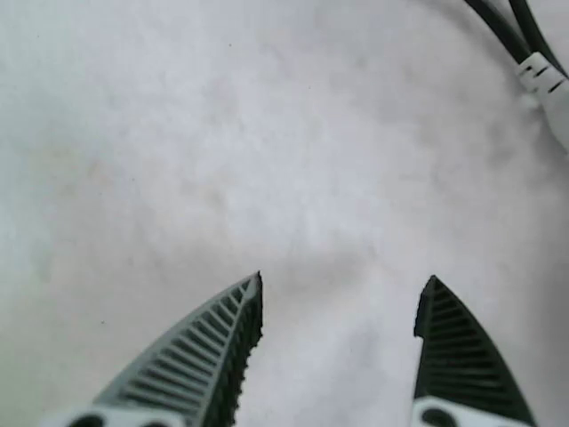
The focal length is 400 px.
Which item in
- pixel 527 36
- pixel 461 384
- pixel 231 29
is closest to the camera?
pixel 461 384

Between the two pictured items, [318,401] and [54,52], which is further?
[54,52]

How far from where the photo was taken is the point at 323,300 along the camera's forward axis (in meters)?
0.154

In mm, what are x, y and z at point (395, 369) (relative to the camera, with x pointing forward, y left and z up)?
(149, -41, -58)

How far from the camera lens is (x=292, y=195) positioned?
15.7 centimetres

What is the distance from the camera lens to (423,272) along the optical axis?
0.148 meters

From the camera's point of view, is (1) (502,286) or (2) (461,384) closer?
(2) (461,384)

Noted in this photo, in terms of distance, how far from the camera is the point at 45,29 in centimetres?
17.9

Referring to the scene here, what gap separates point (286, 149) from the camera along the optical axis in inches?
6.23

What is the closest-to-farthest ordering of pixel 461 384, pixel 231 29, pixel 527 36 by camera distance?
pixel 461 384
pixel 527 36
pixel 231 29

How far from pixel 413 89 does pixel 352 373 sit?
4.28 inches

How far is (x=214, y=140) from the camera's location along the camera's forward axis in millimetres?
164

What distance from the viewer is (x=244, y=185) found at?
0.161 meters

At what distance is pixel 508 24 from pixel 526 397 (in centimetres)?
13.1

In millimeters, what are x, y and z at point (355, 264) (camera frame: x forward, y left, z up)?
(153, -27, -19)

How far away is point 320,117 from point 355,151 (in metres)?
0.019

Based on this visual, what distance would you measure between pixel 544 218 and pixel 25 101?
21.7 cm

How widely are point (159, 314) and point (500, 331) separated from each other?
130mm

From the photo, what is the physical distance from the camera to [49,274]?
175 mm

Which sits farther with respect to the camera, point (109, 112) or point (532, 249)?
point (109, 112)

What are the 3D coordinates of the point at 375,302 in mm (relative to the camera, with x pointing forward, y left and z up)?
(151, -34, -33)

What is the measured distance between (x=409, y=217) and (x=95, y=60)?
0.147 metres

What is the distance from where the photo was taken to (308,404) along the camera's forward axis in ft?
0.507
